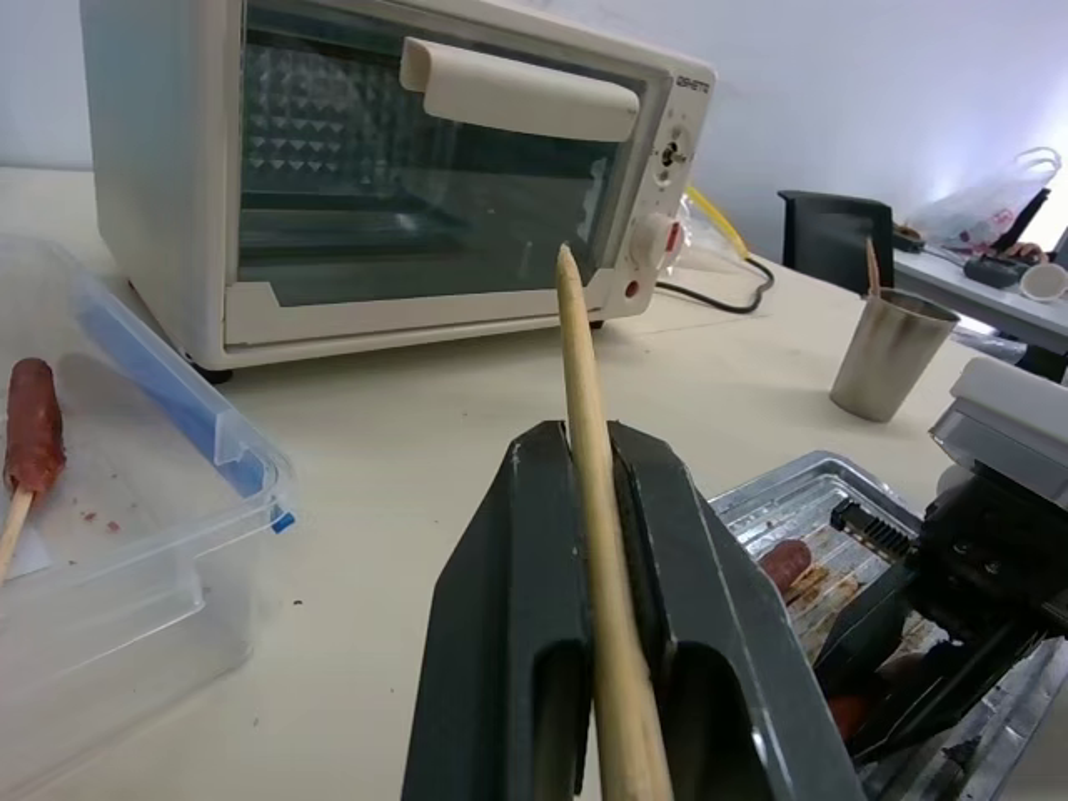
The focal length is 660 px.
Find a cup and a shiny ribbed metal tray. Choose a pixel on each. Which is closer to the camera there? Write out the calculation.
Cup: pixel (903, 329), depth: about 47.6 cm
Shiny ribbed metal tray: pixel (965, 763), depth: about 21.6 cm
Compare the depths: 21.6 < 47.6
Answer: shiny ribbed metal tray
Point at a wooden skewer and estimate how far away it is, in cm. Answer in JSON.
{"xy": [621, 716], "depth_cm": 5.9}
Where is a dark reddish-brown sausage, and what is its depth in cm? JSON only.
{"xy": [35, 459], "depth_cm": 23.6}
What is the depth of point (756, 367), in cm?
53.7
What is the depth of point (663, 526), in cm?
6.9
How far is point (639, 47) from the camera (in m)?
0.350
